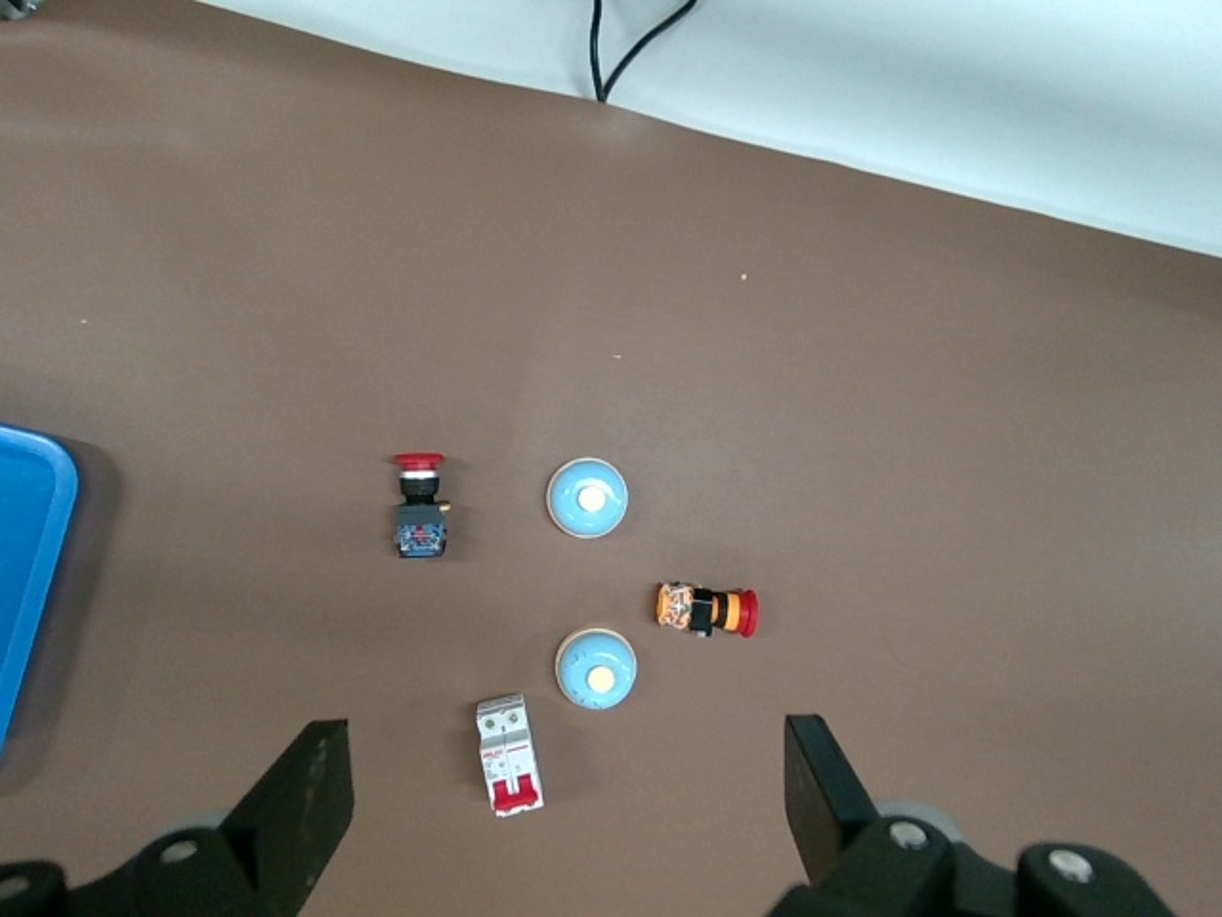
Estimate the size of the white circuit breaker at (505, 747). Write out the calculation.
Real span ≈ 8.0 cm
Edge pixels: (497, 700), (518, 812)
Span in pixels = √((518 - 497)² + (812 - 700)²) = 114 px
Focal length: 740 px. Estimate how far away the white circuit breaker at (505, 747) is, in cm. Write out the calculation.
Distance = focal length · real span / span in pixels = 740 · 8.0 / 114 = 51.9 cm
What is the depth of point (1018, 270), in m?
0.656
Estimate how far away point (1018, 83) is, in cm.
59.7
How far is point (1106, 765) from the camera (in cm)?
65.3
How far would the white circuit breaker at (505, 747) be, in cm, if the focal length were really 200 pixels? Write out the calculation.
Distance = focal length · real span / span in pixels = 200 · 8.0 / 114 = 14.0 cm
